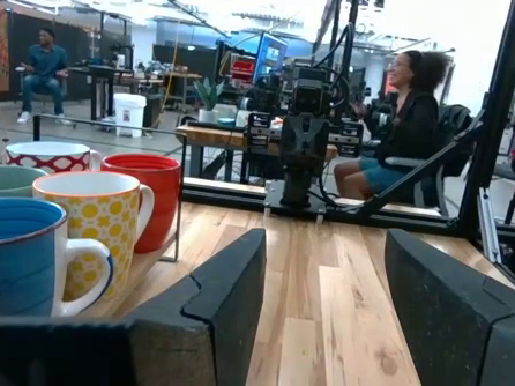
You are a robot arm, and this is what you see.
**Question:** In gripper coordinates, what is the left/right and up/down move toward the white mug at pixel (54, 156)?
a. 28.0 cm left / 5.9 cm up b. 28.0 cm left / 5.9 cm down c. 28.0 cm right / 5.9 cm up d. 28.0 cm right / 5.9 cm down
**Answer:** b. 28.0 cm left / 5.9 cm down

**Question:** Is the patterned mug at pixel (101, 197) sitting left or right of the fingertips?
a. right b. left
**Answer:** b. left

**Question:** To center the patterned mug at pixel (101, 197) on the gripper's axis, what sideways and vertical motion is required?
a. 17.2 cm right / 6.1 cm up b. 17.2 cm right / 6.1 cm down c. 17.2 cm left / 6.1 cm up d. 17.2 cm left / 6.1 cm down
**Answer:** d. 17.2 cm left / 6.1 cm down

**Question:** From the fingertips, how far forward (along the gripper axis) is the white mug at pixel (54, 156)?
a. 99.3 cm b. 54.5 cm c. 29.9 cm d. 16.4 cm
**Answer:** c. 29.9 cm

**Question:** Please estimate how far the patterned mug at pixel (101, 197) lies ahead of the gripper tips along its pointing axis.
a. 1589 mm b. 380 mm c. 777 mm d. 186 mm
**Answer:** d. 186 mm

